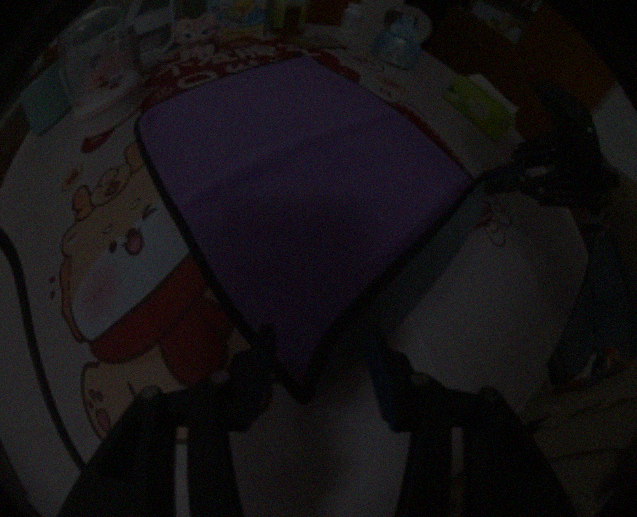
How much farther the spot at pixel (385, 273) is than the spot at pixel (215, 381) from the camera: 2.9 inches.
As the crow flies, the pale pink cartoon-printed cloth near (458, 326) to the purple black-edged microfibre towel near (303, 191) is 6.5 inches.
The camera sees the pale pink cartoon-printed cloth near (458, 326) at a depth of 6.8 inches.
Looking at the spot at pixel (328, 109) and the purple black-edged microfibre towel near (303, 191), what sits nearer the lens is the purple black-edged microfibre towel near (303, 191).
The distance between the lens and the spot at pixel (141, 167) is 6.7 inches.
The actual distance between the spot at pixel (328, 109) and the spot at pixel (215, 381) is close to 10.7 inches.
